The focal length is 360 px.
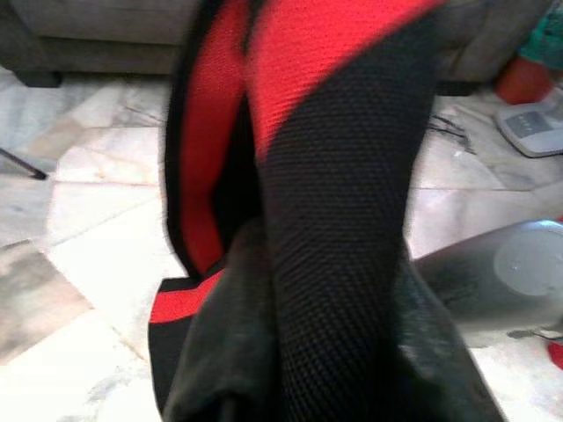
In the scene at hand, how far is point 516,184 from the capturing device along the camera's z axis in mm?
1180

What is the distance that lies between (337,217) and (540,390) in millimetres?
1102

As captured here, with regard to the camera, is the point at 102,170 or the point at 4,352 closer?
the point at 4,352

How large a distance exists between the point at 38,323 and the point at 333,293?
3.365ft

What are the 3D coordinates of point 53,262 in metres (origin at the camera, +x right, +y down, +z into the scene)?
(-0.608, 0.135, 0.929)

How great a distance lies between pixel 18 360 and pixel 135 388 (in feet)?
0.93

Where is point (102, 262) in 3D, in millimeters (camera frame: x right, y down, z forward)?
(-480, 136, 933)

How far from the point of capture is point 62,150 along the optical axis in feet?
3.72

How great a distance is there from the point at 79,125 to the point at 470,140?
4.500 feet

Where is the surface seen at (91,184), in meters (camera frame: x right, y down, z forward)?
(-0.579, -0.081, 1.065)

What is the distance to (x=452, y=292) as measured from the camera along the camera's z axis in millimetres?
308

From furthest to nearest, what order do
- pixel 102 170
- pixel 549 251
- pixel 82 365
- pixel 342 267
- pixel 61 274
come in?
pixel 102 170 → pixel 61 274 → pixel 82 365 → pixel 549 251 → pixel 342 267

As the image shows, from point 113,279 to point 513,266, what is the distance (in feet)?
2.94

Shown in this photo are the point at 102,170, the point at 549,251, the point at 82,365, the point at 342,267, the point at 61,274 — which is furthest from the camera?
the point at 102,170

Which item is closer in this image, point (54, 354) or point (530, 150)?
point (54, 354)

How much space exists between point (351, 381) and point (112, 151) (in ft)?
4.08

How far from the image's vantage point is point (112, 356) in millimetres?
811

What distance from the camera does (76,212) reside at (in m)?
1.01

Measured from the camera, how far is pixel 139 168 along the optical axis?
110.5 cm

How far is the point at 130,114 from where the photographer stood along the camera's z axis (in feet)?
4.05

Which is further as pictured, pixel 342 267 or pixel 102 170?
pixel 102 170

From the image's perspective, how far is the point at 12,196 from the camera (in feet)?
3.38

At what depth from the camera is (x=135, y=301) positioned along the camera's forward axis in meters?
0.88
